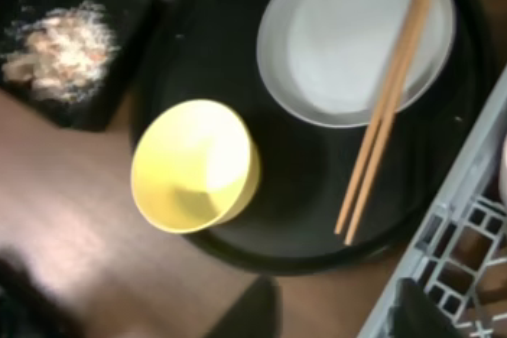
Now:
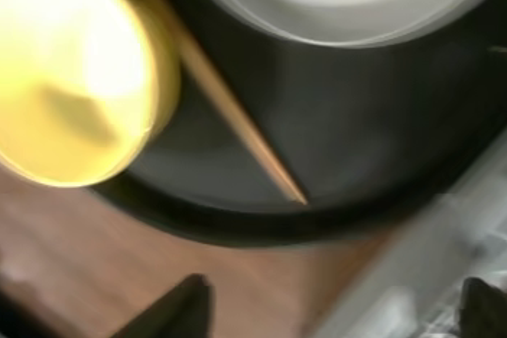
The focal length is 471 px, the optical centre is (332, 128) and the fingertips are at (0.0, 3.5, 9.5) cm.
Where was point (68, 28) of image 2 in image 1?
[198, 147]
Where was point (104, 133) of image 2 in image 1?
[209, 211]
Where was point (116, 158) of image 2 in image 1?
[216, 218]
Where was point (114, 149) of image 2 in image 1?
[215, 217]
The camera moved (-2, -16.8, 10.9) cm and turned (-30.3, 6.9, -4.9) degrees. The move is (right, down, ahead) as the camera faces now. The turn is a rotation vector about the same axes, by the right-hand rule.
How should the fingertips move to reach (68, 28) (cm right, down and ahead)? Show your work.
In image 1: (198, 147)
Lens distortion: small
Without the rotation = (198, 147) rotated by (30.3, -6.9, 4.9) degrees = (119, -146)
Disparity in y = -146 - 28 = -174 px
Pixels from centre = -146 - 128 = -274 px
Depth = (focal length * move down - pixels from centre * move ahead) / disparity = (471 * (-16.8) - (-274) * 10.9) / (-174) = (-7912.8 - (-2986.6)) / (-174) = -4926.2 / (-174) = 28.3 cm
Right of the camera ≈ -16.0 cm
Down from the camera ≈ -6.1 cm
Offset = (right, down, depth) - fingertips = (-16.0, -6.1, 28.3) - (0.0, 3.5, 9.5) = (-16.0, -9.6, 18.8) cm
If I closed now, would that point be between the fingertips? no
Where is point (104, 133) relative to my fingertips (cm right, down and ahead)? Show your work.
In image 1: (209, 211)
Lens distortion: small
Without the rotation = (209, 211) rotated by (30.3, -6.9, 4.9) degrees = (140, -63)
Disparity in y = -63 - 133 = -196 px
Pixels from centre = -63 - 128 = -191 px
Depth = (focal length * move down - pixels from centre * move ahead) / disparity = (471 * (-16.8) - (-191) * 10.9) / (-196) = (-7912.8 - (-2081.9)) / (-196) = -5830.9 / (-196) = 29.7 cm
Right of the camera = (x - centre x) * depth / focal length = (104 - 332) * 29.7 / 471 = -14.4 cm
Down from the camera = (y - centre y) * depth / focal length = (133 - 128) * 29.7 / 471 = 0.3 cm
Offset = (right, down, depth) - fingertips = (-14.4, 0.3, 29.7) - (0.0, 3.5, 9.5) = (-14.4, -3.2, 20.2) cm
If I closed now, would that point be between the fingertips? no
